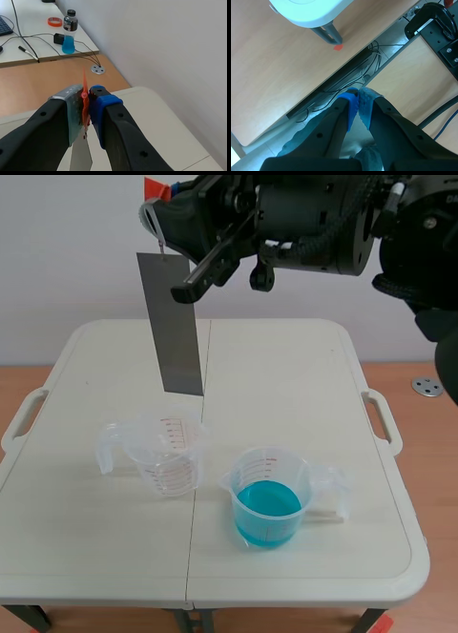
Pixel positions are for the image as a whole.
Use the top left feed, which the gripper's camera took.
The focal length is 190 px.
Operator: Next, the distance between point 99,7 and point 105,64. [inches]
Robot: ~12.5 inches
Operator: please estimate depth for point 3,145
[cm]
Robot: Point 3,145 sits about 6.5 centimetres away.
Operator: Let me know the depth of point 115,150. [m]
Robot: Maybe 0.082 metres.
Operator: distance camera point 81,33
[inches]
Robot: Its depth is about 48.1 inches.
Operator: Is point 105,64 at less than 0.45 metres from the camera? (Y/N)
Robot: N.
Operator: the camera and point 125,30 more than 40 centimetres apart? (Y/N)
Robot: Y.
